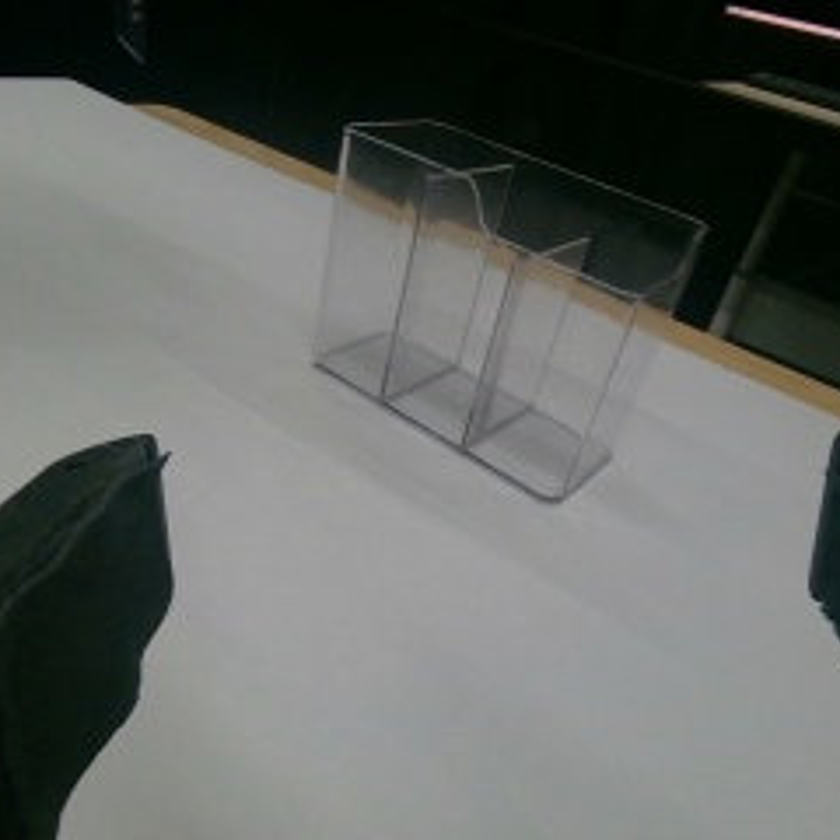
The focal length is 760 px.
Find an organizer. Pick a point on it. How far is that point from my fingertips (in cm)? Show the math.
Where the fingertips would meet: at (485, 478), depth: about 11.2 cm
Organizer: at (502, 260), depth: about 25.4 cm
Forward = object depth - fingertip depth = 25.4 - 11.2 = 14.2 cm
Right of the fingertips: about 1.7 cm
Down from the fingertips: about -6.2 cm
Distance = sqrt(forward^2 + right^2 + down^2) = sqrt(14.2^2 + 1.7^2 + (-6.2)^2) = 15.6 cm
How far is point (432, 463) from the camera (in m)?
0.287
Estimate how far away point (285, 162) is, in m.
0.652
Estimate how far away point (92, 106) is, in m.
0.595
